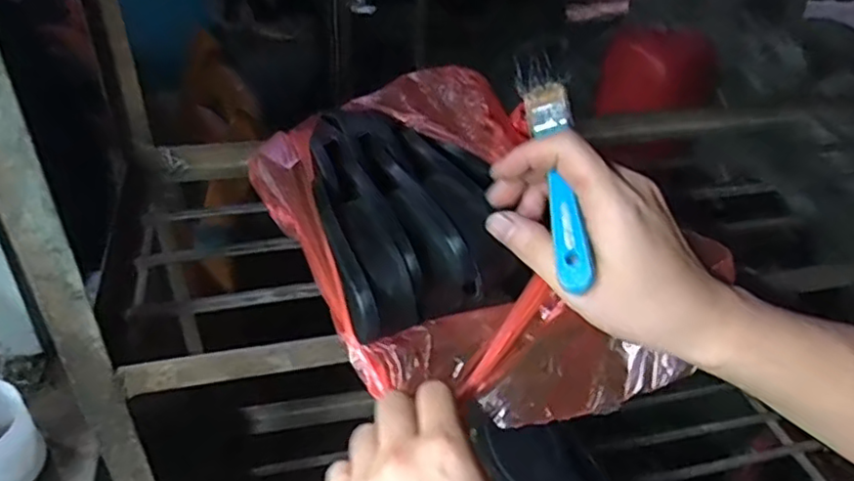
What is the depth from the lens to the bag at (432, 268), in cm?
48.1
